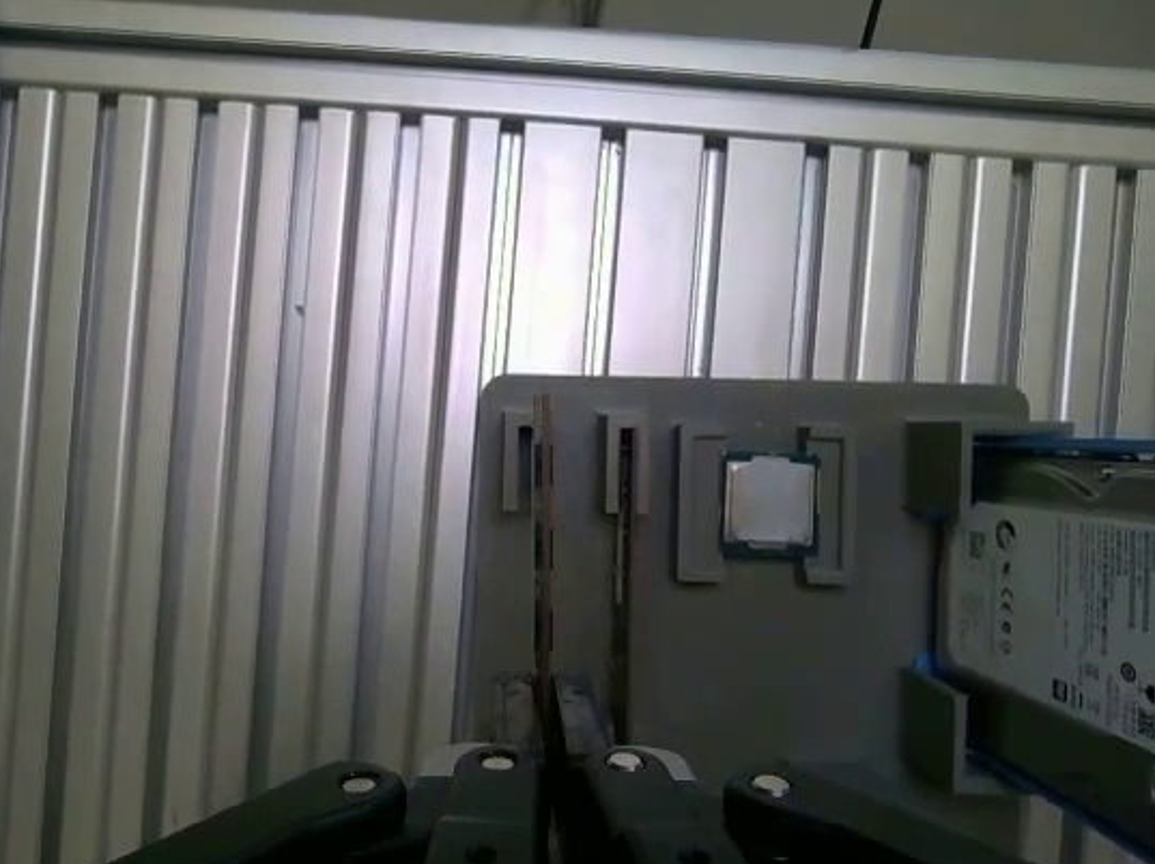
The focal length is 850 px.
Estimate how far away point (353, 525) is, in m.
0.328
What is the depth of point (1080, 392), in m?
0.322
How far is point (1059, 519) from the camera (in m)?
0.249
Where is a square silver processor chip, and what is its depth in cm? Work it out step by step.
Location: (768, 491)
Edge pixels: (770, 456), (770, 553)
Apparent size = 553 − 456 = 97 px
Actual size ≈ 3.5 cm
Depth = focal length × actual size ÷ apparent size = 850 × 3.5 ÷ 97 = 30.7 cm
